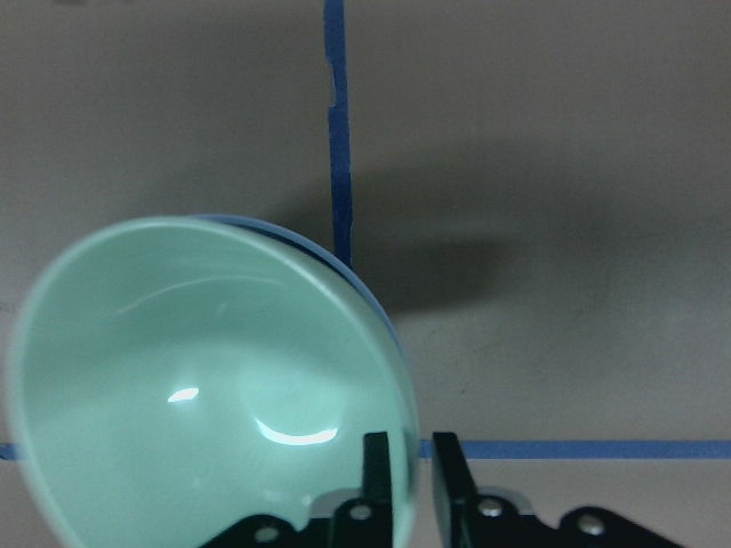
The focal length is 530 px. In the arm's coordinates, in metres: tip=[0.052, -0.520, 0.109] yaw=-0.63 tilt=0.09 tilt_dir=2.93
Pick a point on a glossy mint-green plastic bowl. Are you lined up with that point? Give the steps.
Glossy mint-green plastic bowl: at (203, 376)
Where the gripper would land: (409, 432)
Gap right in the picture ≈ -0.089 m
Gap up in the picture ≈ 0.005 m
Picture right, in the arm's axes = (cos(yaw), sin(yaw)) = (cos(-0.63), sin(-0.63)) = (0.808, -0.589)
Picture up, in the arm's axes = (-sin(yaw), cos(yaw)) = (0.589, 0.808)
Move = gap right × picture right + gap up × picture up = -0.089 × (0.808, -0.589) + 0.005 × (0.589, 0.808) = (-0.069, 0.056) m
New position = tip + move = (0.052, -0.520) + (-0.069, 0.056) = (-0.017, -0.464) m
Distance to move = √((-0.069)² + 0.056²) = 0.089 m
Lined up (within 0.02 m)? 0.089 ≥ 0.02, so no
